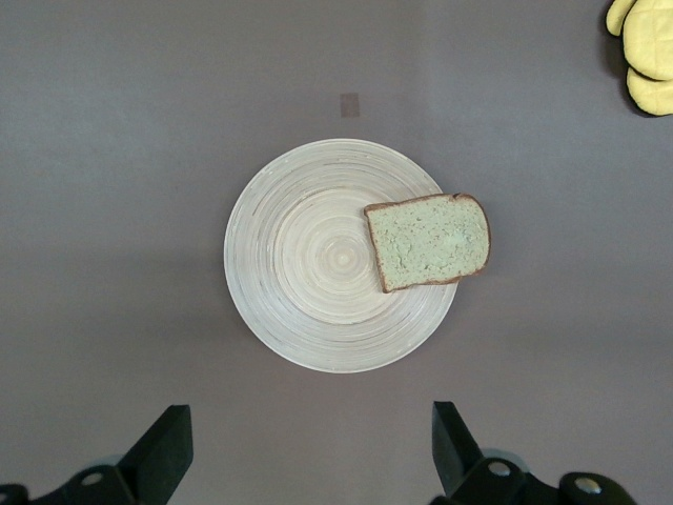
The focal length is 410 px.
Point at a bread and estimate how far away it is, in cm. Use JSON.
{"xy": [428, 241], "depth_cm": 49.8}
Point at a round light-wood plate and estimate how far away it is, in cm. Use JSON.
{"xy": [305, 262], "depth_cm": 54.5}
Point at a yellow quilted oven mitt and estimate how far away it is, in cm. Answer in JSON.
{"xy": [644, 53], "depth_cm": 47.7}
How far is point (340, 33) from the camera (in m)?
0.502
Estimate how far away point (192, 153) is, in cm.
52.8
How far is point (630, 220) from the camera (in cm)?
53.9
